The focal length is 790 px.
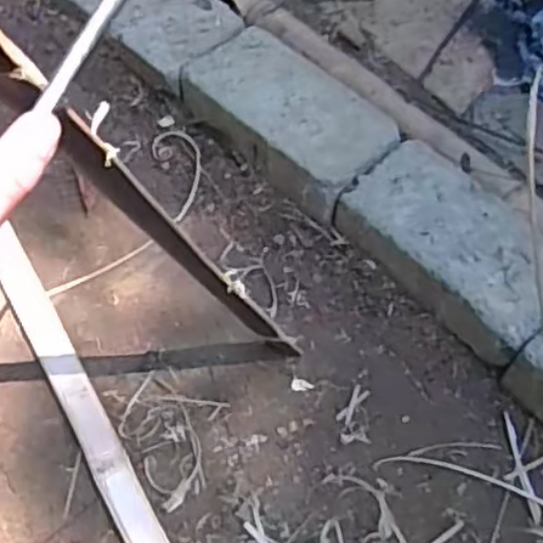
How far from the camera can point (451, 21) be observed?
0.853 metres

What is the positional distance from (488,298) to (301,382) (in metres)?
0.176

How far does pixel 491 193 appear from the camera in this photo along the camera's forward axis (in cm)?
73.0

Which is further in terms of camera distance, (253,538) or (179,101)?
(179,101)

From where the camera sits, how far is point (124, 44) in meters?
0.814

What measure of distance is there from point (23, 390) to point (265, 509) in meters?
0.236

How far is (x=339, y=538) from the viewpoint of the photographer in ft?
2.073

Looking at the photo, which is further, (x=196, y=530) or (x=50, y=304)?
(x=50, y=304)

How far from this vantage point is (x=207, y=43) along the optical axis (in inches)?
32.06

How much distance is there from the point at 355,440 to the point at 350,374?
6.1 centimetres

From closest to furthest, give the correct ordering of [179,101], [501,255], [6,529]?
[6,529]
[501,255]
[179,101]

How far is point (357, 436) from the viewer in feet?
2.218

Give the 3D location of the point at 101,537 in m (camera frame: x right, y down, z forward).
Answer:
(-0.137, 0.214, 0.618)

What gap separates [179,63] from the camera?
31.50 inches

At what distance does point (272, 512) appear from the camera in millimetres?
640

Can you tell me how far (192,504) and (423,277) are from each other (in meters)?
0.289

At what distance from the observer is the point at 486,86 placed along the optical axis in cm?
81.3

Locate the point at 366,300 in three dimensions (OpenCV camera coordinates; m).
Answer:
(0.088, 0.027, 0.732)

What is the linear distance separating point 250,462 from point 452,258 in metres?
0.247

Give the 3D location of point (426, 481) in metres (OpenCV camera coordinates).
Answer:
(0.131, 0.177, 0.657)

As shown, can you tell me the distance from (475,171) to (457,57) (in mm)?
147

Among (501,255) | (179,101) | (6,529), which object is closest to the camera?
(6,529)
